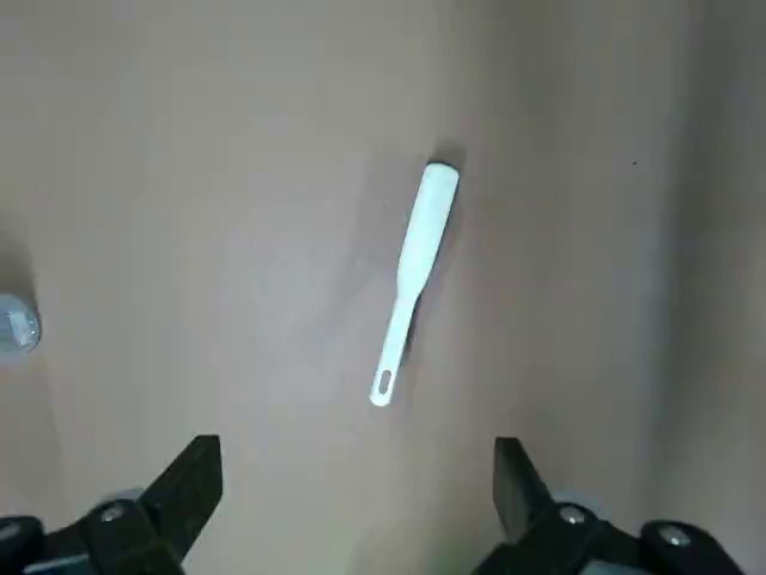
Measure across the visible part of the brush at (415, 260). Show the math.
Real span ≈ 27.8 cm
Edge pixels: (371, 403), (446, 163)
Apparent span = √((446 - 371)² + (403 - 163)²) = 251 px
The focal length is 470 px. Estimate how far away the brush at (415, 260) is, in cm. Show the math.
Depth = focal length × real span / apparent span = 470 × 27.8 / 251 = 52.1 cm
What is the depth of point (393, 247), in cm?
57.0
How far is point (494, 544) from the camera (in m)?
0.651
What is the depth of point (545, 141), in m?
0.539
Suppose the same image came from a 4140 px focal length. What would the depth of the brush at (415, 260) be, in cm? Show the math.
Depth = focal length × real span / apparent span = 4140 × 27.8 / 251 = 458.5 cm
